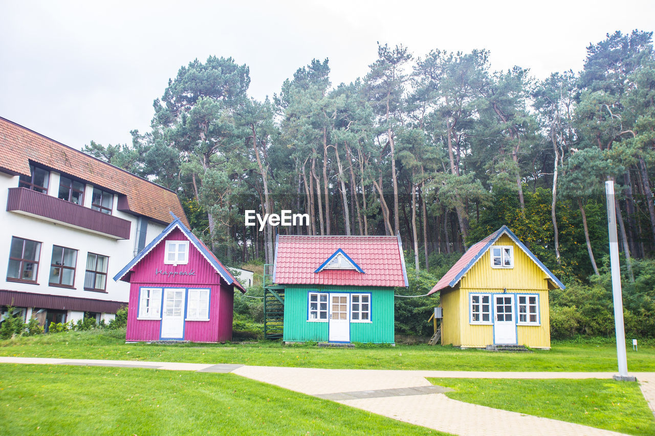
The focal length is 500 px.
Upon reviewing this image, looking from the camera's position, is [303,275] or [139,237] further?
[139,237]

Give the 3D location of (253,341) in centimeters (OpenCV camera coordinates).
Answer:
(-391, 647, 2650)

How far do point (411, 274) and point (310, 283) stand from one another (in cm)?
944

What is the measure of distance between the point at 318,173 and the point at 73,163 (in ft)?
78.2

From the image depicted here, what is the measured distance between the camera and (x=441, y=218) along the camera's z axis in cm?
5584

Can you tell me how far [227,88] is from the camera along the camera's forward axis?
177 ft

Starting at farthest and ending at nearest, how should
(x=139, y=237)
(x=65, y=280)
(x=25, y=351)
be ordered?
(x=139, y=237), (x=65, y=280), (x=25, y=351)

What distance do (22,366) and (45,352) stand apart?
174 inches

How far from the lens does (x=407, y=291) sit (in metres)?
29.8

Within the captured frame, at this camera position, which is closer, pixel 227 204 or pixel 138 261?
pixel 138 261

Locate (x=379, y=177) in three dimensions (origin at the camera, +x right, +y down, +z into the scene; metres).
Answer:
(4.99, -3.93, 48.50)

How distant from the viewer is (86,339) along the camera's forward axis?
2184 cm

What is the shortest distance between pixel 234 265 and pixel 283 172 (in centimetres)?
996

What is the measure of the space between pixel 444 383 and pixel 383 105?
1470 inches

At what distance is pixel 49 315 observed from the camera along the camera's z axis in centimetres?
2664

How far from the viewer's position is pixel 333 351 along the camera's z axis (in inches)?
790

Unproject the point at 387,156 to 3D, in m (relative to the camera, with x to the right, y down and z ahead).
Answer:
(5.89, -6.11, 49.84)

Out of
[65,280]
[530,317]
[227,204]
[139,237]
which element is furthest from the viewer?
[227,204]

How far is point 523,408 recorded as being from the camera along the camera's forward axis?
1079 cm

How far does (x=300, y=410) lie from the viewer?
999cm

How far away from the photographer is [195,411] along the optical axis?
9422 mm

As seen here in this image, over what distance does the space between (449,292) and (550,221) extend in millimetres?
17796

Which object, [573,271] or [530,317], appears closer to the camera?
[530,317]
